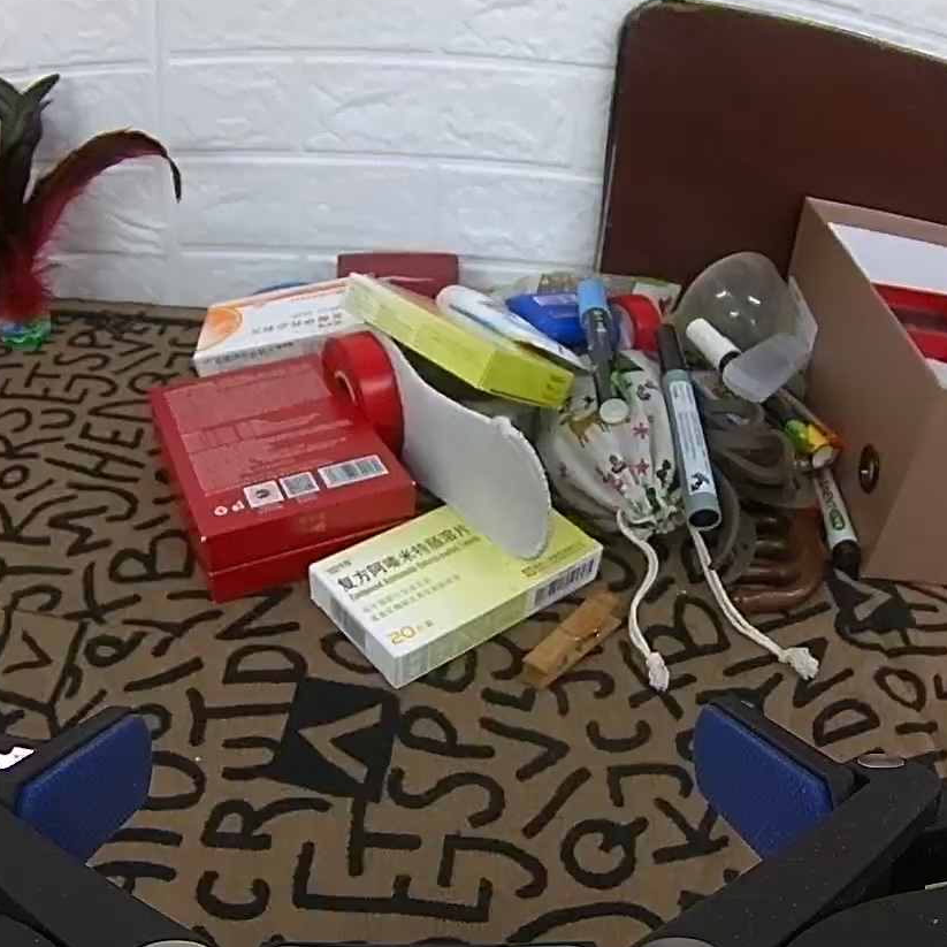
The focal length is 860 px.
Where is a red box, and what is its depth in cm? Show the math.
Location: (277, 463)
Opposite edges: (175, 499), (388, 442)
Apparent span = sqrt((388 - 175)**2 + (499 - 442)**2) = 220 px
Actual span ~ 10.4 cm
Distance from the camera = focal length * actual span / apparent span = 860 * 10.4 / 220 = 40.7 cm
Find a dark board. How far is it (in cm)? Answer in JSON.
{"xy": [910, 129], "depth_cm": 48.7}
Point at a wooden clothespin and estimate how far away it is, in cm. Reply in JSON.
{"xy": [573, 638], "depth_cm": 35.9}
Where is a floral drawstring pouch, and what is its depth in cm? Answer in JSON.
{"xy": [611, 445], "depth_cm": 41.4}
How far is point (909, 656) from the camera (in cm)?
36.1
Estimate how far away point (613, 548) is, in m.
0.420
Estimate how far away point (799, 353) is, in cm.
49.9
